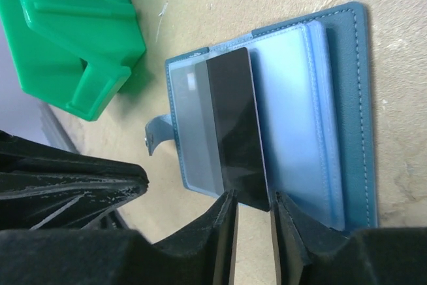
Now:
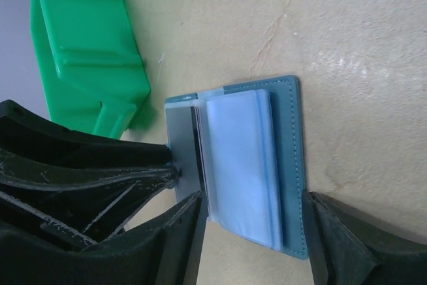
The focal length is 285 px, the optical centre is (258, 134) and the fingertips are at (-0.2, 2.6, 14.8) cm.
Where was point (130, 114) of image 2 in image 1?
[123, 79]
